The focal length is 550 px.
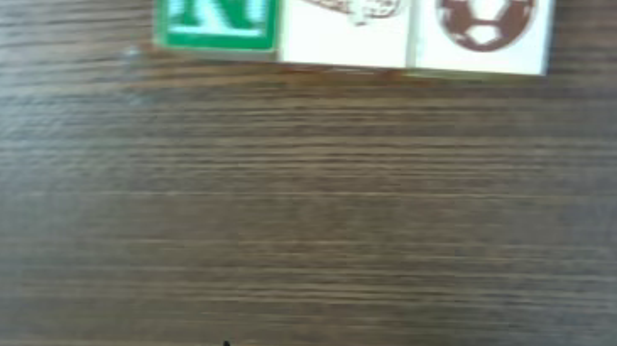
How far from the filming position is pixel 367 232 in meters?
0.167

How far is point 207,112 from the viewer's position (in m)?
0.162

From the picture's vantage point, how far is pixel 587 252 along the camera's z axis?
168 millimetres

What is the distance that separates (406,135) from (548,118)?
3.9 cm

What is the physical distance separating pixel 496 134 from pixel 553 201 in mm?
25

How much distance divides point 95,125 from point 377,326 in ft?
0.346

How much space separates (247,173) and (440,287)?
0.066 m

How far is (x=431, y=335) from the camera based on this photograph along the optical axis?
0.170 metres

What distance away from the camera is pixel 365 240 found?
0.167m

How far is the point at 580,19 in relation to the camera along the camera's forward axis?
160 millimetres

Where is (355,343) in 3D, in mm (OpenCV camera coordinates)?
(14, 52, 170)

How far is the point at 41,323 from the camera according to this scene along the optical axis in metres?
0.168

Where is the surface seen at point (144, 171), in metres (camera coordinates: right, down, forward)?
(-0.050, -0.001, 0.163)

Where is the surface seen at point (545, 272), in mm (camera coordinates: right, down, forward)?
(67, 29, 169)

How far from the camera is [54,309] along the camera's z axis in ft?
0.551

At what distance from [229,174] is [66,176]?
5.1 cm

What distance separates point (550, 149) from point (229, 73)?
0.308 feet

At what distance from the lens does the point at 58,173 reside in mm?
163
